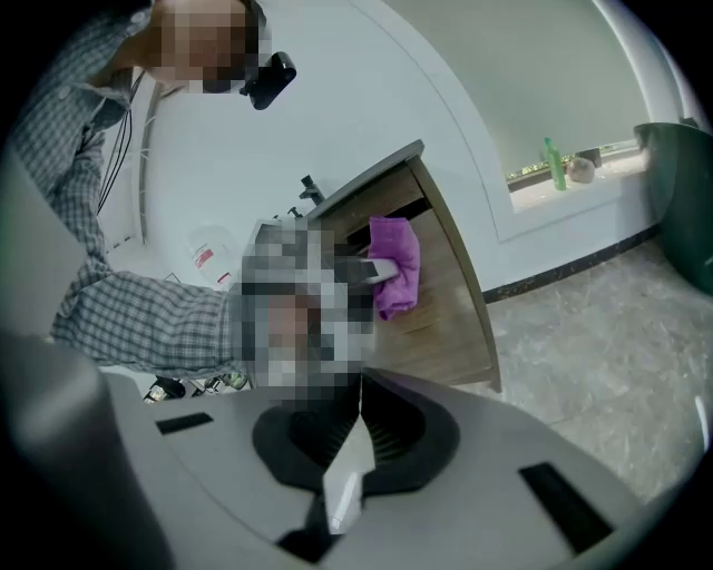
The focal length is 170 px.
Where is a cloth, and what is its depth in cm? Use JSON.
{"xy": [394, 242], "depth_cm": 22.6}
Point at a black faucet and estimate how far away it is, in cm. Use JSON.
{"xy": [310, 190], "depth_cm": 58.9}
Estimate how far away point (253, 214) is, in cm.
85.8
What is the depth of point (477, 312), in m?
0.294
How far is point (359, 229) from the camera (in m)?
0.269
